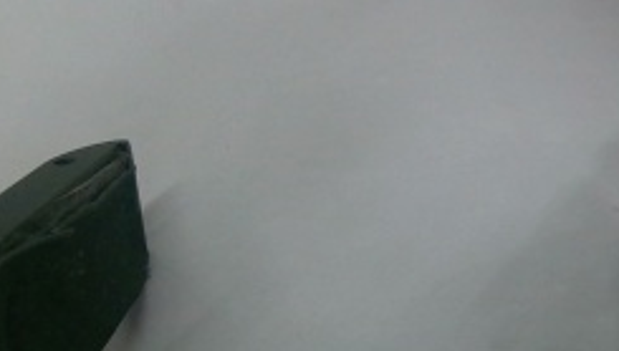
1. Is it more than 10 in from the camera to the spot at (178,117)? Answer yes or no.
No
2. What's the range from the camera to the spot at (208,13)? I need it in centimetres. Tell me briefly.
The distance between the lens and the spot at (208,13) is 12.3 cm.
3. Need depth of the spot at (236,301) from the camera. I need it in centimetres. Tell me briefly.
From the lens, the spot at (236,301) is about 9.6 cm away.
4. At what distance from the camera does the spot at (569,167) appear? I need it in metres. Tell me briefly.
The spot at (569,167) sits 0.103 m from the camera.
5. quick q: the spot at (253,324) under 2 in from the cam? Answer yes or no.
No
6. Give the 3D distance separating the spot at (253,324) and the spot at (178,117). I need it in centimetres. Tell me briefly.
The spot at (178,117) lies at a distance from the spot at (253,324) of about 4.4 cm.
